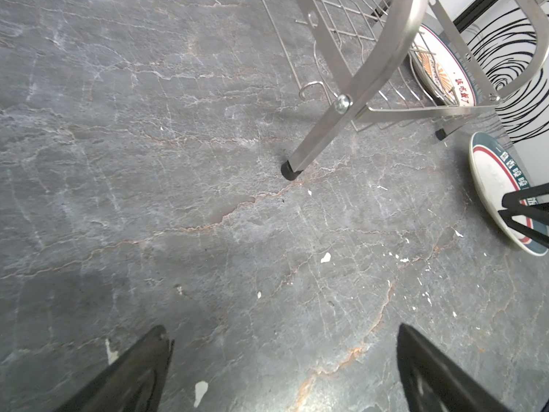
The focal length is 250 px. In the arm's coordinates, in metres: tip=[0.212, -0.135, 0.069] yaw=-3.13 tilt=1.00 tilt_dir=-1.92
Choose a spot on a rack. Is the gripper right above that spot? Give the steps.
Rack: pixel (342, 103)
Where the gripper would land: (229, 331)
Gap right in the image ≈ 0.031 m
Gap up in the image ≈ 0.112 m
Image right, in the arm's axes = (cos(yaw), sin(yaw)) = (cos(-3.13), sin(-3.13)) = (-1.000, -0.012)
Image up, in the arm's axes = (-sin(yaw), cos(yaw)) = (0.012, -1.000)
Move = gap right × image right + gap up × image up = 0.031 × (-1.000, -0.012) + 0.112 × (0.012, -1.000) = (-0.030, -0.112) m
Goal = tip + move = (0.212, -0.135) + (-0.030, -0.112) = (0.182, -0.247) m
Length of the move = √((-0.030)² + (-0.112)²) = 0.116 m
Lined up (within 0.02 m)? 0.116 ≥ 0.02, so no
